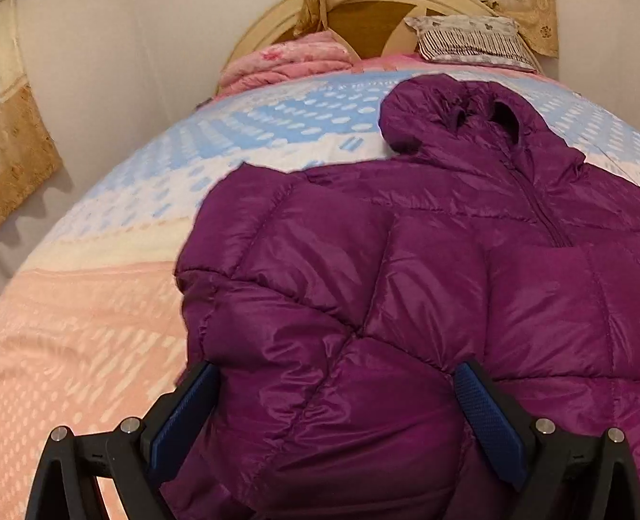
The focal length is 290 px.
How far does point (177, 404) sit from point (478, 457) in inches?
3.78

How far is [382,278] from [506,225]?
9.7cm

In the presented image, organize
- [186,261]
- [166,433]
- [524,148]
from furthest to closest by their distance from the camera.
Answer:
[524,148] → [186,261] → [166,433]

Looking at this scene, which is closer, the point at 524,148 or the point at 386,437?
the point at 386,437

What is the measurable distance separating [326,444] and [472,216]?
0.149 metres

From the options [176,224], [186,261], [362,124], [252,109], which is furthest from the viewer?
[252,109]

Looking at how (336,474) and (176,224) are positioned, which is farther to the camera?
(176,224)

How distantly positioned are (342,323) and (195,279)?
0.208ft

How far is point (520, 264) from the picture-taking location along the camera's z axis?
0.119 metres

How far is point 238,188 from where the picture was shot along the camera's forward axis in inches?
5.81

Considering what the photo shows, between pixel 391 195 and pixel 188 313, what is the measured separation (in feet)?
0.457

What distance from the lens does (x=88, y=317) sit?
0.196 meters

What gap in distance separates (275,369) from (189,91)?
6.823ft

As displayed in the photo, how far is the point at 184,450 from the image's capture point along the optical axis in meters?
0.069

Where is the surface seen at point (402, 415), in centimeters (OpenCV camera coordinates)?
(2.6, 4.9, 8.0)

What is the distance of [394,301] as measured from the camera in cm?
10.7

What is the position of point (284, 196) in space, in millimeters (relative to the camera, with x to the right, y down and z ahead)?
(-18, -31, 143)

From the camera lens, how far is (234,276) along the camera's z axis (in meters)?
0.111

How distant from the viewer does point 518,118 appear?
0.246 m

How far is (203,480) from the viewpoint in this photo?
0.261ft

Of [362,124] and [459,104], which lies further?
[362,124]

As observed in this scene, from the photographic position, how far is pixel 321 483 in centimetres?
6.7

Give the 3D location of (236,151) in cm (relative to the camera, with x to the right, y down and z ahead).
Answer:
(-12.2, -15.8, 39.6)
